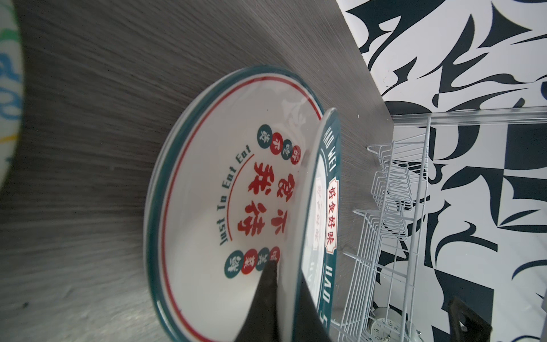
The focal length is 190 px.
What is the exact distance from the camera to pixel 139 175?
109 mm

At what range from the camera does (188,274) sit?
0.344 ft

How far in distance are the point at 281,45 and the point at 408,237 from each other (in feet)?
2.492

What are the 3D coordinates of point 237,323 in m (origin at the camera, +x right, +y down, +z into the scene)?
(-0.030, 0.104, 0.132)

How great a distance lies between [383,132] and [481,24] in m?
0.284

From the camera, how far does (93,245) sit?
3.79 inches

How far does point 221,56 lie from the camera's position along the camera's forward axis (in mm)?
142

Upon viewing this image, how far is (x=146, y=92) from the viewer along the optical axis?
108mm

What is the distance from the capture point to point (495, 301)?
21.31 inches

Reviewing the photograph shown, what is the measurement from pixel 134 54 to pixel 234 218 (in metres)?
0.109

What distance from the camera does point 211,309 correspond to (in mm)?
118

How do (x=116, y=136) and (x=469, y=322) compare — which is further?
(x=469, y=322)

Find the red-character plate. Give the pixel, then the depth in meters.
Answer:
[207,207], 0.118 meters

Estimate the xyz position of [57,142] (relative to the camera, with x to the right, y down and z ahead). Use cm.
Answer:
(-9.9, -0.8, 8.4)

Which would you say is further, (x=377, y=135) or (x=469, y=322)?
(x=377, y=135)

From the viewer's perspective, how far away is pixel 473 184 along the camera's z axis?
60.1 cm

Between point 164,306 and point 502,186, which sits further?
point 502,186

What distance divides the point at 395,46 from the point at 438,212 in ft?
1.770
